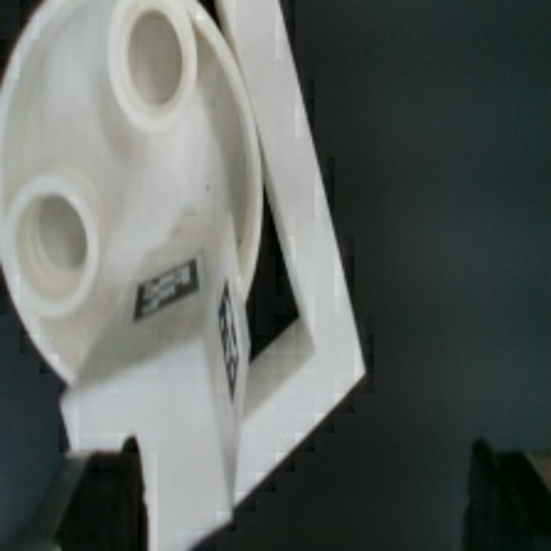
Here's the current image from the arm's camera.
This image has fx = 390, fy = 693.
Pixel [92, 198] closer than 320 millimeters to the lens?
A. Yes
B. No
A. Yes

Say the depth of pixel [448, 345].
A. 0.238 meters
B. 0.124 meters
A. 0.238 meters

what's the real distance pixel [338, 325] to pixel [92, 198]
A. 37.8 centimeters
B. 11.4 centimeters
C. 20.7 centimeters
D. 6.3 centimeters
B. 11.4 centimeters

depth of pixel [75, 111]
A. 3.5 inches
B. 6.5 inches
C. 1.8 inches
B. 6.5 inches

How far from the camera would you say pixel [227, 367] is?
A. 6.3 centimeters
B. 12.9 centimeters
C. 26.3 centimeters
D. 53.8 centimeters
B. 12.9 centimeters

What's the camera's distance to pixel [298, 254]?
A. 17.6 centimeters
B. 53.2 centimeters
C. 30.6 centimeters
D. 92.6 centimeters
A. 17.6 centimeters

